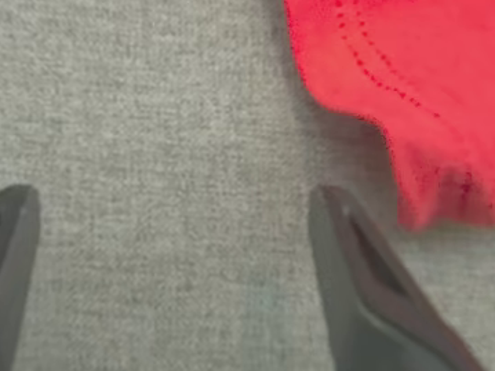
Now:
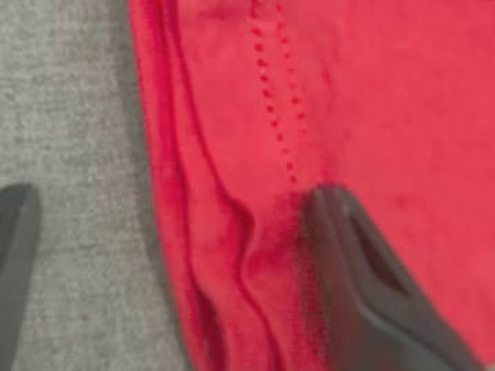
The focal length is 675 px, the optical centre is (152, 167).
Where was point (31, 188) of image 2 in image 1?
moved
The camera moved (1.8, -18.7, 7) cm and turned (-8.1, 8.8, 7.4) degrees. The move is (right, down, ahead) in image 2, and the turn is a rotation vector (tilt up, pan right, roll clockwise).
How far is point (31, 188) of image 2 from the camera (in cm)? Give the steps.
In image 1: it moved, so can't triangulate
Depth by eye ≈ 9.0 cm
